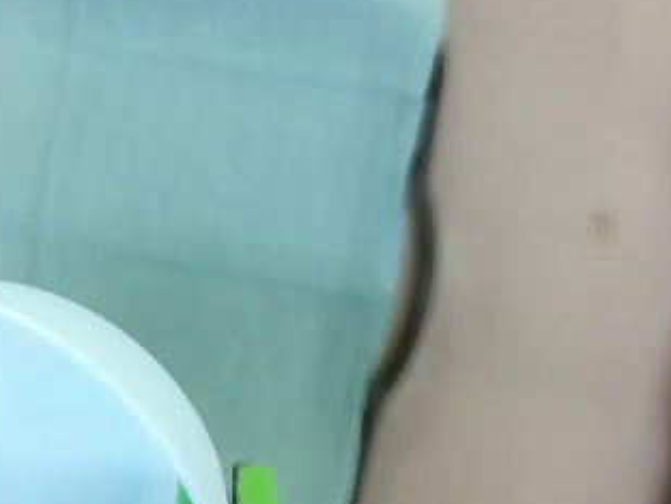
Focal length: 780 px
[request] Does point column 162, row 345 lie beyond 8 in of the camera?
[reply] yes
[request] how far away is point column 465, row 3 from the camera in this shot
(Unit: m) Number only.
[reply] 0.405
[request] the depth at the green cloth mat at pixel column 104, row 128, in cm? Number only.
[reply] 40.0
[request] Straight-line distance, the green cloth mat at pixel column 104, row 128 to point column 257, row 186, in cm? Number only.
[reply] 8.9
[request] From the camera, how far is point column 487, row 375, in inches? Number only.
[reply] 16.0
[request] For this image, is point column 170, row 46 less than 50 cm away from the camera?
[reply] yes
